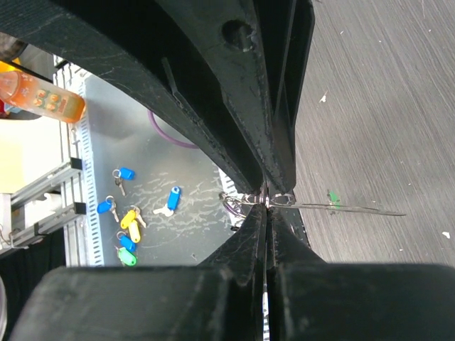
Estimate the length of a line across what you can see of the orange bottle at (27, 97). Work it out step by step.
Real span ~ 7.4 cm
Opposite edges: (23, 108), (35, 77)
Span in pixels = sqrt((35 - 23)**2 + (108 - 77)**2) = 33 px
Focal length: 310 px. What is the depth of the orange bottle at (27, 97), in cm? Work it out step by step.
Distance = focal length * real span / span in pixels = 310 * 7.4 / 33 = 69.5 cm
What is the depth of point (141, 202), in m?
0.654
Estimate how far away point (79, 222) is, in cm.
72.8
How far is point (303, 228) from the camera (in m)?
0.502
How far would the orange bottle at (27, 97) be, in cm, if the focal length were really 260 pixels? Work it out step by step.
Distance = focal length * real span / span in pixels = 260 * 7.4 / 33 = 58.3 cm
